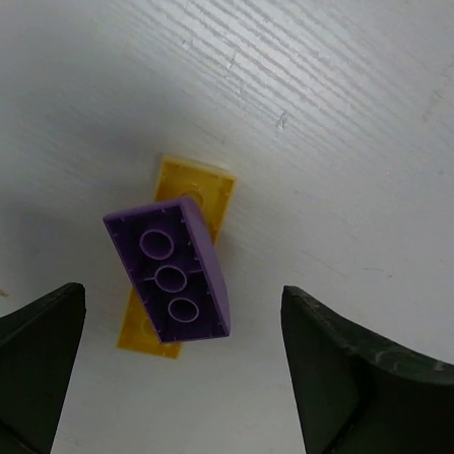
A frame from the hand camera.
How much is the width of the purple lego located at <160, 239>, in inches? 1.4 inches
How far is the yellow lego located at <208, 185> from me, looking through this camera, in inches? 6.9 inches
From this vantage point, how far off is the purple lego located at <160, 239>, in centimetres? 15.2 centimetres
